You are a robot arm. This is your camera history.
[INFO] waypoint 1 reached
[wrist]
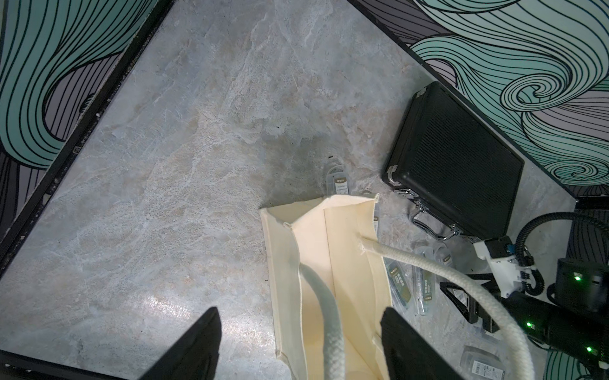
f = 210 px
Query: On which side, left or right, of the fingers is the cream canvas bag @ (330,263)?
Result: Right.
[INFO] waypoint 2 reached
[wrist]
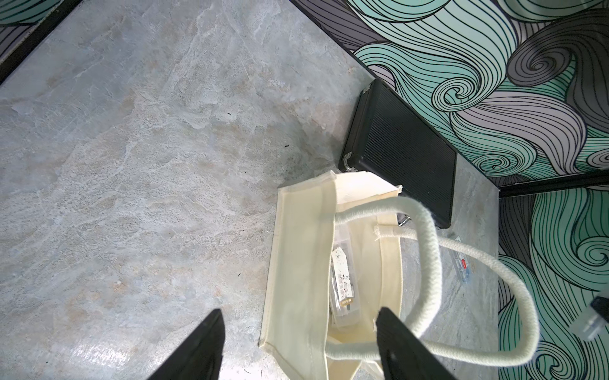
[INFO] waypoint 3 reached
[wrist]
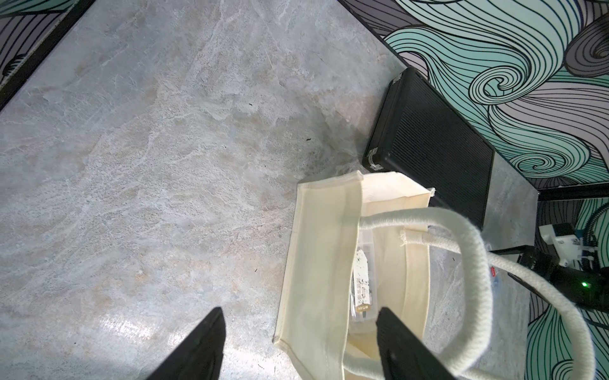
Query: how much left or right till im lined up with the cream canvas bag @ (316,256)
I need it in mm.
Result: 20 millimeters right.
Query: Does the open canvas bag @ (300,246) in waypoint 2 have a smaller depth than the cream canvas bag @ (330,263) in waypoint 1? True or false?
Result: True.
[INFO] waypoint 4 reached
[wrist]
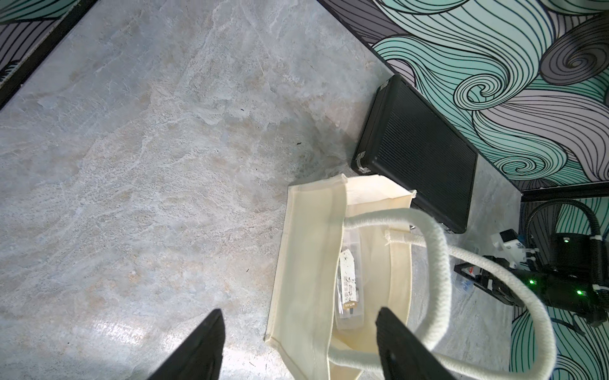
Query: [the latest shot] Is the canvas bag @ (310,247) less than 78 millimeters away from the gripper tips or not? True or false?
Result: False.
